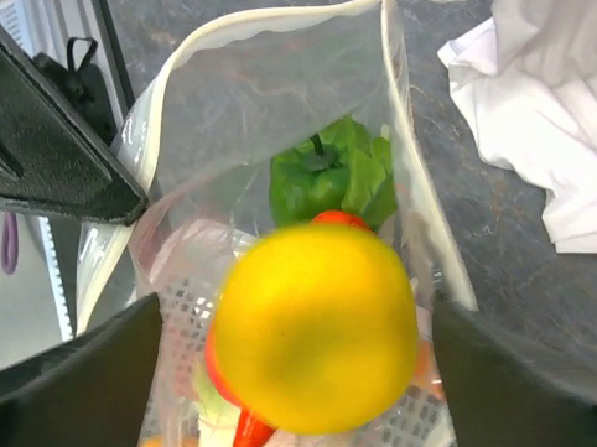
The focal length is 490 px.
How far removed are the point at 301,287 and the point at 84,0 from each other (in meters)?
0.61

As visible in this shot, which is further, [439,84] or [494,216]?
[439,84]

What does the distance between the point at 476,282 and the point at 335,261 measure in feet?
1.00

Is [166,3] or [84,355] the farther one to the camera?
[166,3]

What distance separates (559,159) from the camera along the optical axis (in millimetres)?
402

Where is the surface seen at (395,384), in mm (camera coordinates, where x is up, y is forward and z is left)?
(-50, 148, -30)

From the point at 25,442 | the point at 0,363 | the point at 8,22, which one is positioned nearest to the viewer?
the point at 25,442

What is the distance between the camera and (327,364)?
148 millimetres

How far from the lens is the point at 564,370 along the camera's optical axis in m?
0.09

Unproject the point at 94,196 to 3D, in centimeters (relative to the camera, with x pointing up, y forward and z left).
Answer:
(0.8, 14.4, 6.0)

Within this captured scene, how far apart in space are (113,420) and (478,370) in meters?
0.08

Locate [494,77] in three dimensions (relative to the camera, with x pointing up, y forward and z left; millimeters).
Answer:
(129, 429, -173)

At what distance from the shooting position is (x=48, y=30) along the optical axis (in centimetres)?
61.6

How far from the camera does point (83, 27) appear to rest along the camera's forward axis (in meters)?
0.60

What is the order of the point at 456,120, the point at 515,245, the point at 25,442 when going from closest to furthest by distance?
the point at 25,442 < the point at 515,245 < the point at 456,120

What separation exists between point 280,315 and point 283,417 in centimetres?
3.3

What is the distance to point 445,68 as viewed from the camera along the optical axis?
47.5cm

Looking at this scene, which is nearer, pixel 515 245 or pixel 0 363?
pixel 515 245

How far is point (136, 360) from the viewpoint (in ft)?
0.41

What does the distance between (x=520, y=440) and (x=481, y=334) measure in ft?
0.08

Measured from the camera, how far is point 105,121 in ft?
1.80

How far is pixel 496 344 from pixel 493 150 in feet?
1.21

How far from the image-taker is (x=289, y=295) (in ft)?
0.49
